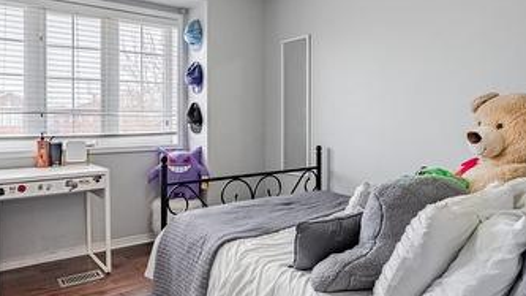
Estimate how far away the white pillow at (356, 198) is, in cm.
185.1
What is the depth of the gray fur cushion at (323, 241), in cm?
157.9
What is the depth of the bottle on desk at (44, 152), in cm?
308.0
